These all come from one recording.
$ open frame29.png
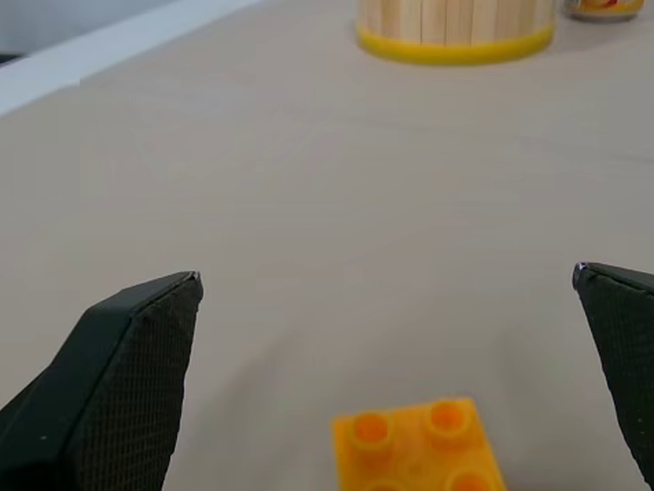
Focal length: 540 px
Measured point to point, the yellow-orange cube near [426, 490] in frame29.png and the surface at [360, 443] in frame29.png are 1.6 cm apart.
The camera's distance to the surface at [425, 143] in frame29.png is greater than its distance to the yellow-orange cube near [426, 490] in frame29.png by 19.7 cm.
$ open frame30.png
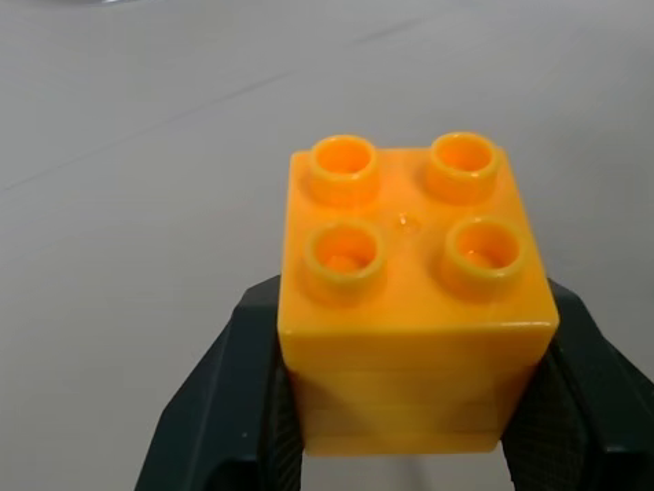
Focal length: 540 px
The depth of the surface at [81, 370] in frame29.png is 6.5 cm.
